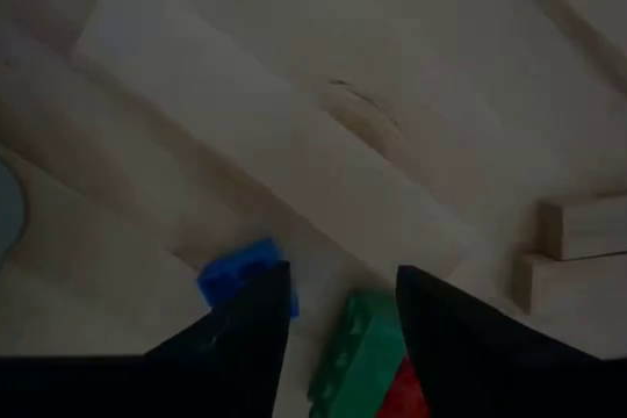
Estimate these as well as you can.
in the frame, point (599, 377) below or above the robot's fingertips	below
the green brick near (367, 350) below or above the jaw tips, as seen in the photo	below
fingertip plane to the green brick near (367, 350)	25 millimetres
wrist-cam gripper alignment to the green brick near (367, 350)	right 11 millimetres, down 49 millimetres
